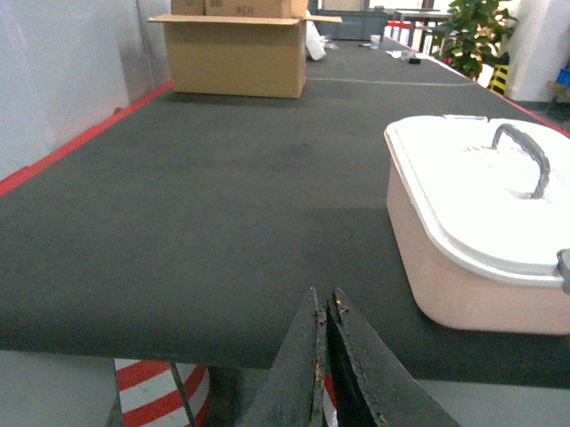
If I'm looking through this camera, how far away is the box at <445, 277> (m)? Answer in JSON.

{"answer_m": 0.365}

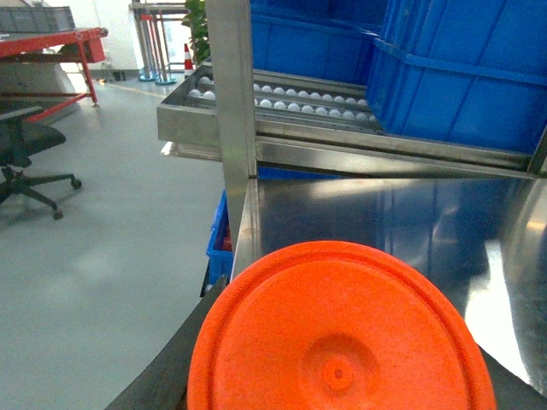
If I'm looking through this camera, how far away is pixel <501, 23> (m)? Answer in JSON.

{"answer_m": 0.629}

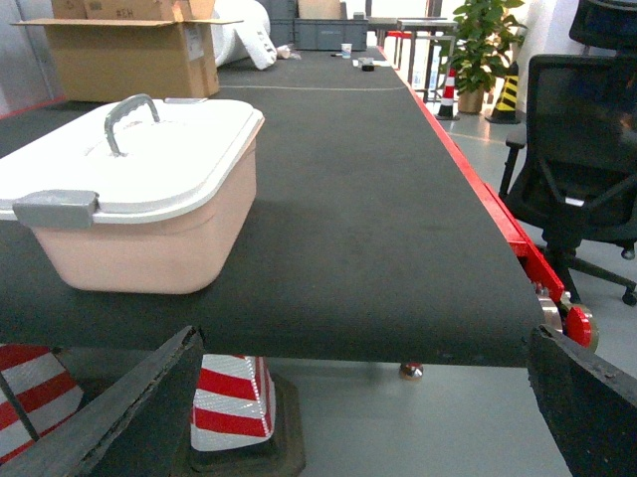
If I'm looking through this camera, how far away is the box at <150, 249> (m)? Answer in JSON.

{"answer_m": 0.416}

